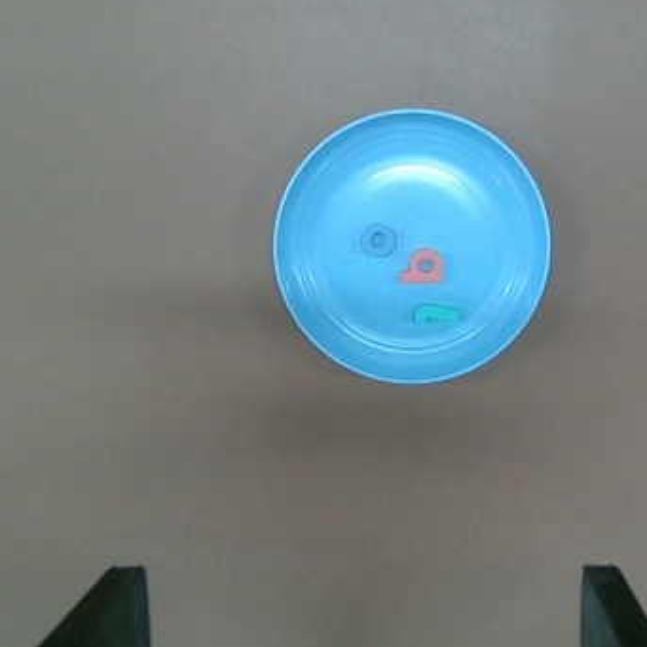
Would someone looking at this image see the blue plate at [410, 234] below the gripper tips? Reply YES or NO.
NO

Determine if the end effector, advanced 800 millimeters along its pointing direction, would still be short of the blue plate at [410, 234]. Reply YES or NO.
NO

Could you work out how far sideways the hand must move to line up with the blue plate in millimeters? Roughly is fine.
Right by 7 millimeters

